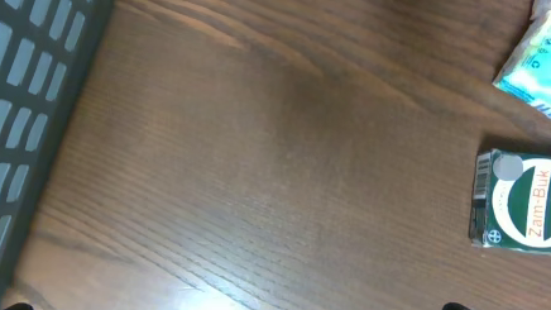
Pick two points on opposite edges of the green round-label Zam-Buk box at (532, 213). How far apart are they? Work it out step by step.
Actual span ≈ 6.1 cm
Edges: (528, 251), (539, 156)
Apparent span = √((539 − 528)² + (251 − 156)²) = 96 px
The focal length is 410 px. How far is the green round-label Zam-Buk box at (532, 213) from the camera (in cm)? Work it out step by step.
Depth = focal length × actual span ÷ apparent span = 410 × 6.1 ÷ 96 = 26.1 cm
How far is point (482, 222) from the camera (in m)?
0.264
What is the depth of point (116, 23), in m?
0.324
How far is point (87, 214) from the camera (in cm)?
31.9
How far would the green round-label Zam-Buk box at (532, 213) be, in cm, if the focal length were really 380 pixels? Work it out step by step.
Depth = focal length × actual span ÷ apparent span = 380 × 6.1 ÷ 96 = 24.1 cm
